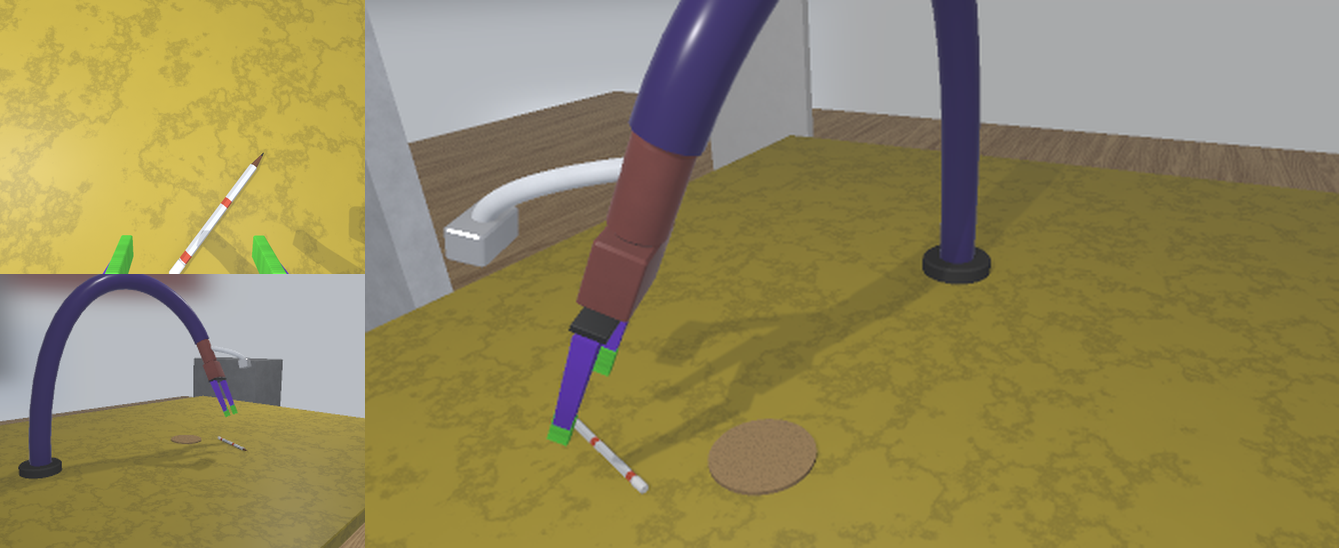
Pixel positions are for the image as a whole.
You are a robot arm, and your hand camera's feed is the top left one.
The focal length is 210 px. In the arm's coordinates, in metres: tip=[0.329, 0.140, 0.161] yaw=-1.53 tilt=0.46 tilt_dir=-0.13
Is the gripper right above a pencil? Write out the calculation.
Pencil: at (214, 218)
Where the gripper would land: (181, 225)
Gap right in the picture ≈ 0.030 m
Gap up in the picture ≈ 0.007 m
Picture right, in the arm's axes = (cos(yaw), sin(yaw)) = (cos(-1.53), sin(-1.53)) = (0.041, -0.999)
Picture up, in the arm's axes = (-sin(yaw), cos(yaw)) = (0.999, 0.041)
Move = gap right × picture right + gap up × picture up = 0.030 × (0.041, -0.999) + 0.007 × (0.999, 0.041) = (0.008, -0.030) m
New position = tip + move = (0.329, 0.140) + (0.008, -0.030) = (0.337, 0.110) m
Length of the move = √(0.008² + (-0.030)²) = 0.031 m
Lined up (within 0.02 m)? 0.031 ≥ 0.02, so no
